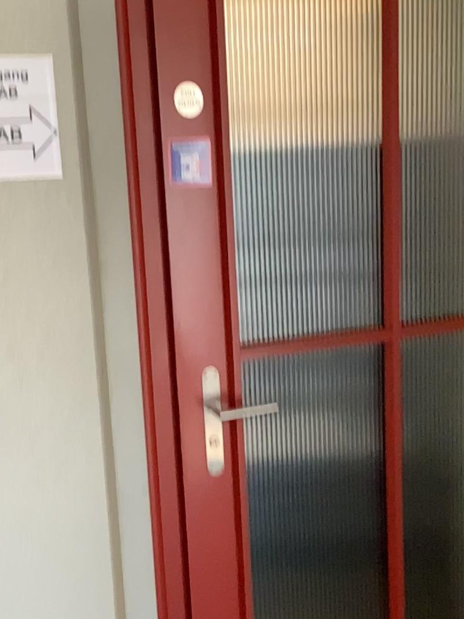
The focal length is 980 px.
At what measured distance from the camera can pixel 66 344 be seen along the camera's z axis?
1886 mm

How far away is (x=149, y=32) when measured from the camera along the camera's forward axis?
193 cm

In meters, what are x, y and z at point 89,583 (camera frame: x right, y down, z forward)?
(-0.29, 0.56, 1.98)

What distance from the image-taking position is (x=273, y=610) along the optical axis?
2233 mm

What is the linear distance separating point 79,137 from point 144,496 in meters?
0.75

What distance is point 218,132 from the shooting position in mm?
1989

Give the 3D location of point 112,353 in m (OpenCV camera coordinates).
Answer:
(-0.24, 0.09, 1.94)

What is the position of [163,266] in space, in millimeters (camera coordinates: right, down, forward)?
(-143, -89, 2031)

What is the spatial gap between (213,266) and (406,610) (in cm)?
99

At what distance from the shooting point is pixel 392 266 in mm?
2224

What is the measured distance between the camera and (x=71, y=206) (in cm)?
184

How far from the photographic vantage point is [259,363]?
213cm

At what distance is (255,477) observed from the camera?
7.06 feet

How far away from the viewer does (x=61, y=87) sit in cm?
181
